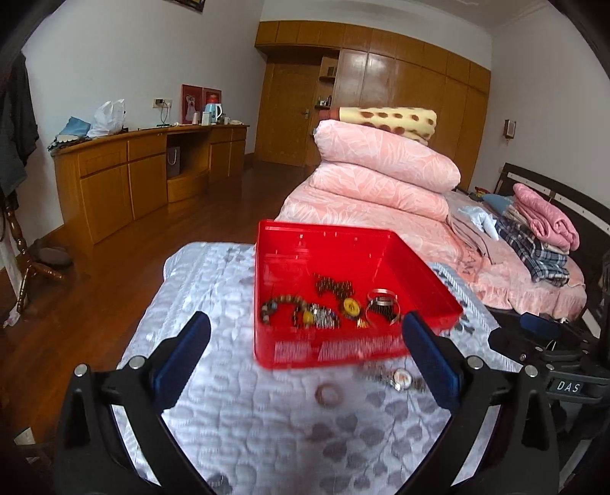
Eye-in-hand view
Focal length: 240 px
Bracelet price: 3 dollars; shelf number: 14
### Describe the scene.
A bedroom has a wooden desk along the left wall, wooden cupboards at the back and a bed piled with folded pink bedding. In front, a red plastic box holding jewelry sits on a pale quilted cloth with a leaf pattern. Two black gripper fingers with blue pads reach in from the bottom of the view.

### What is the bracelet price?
3 dollars.

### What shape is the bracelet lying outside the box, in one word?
Round.

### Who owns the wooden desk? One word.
Unknown.

### From the viewpoint of this shot, is the yellow pendant at pixel [351, 307] under 50 cm away?
Yes.

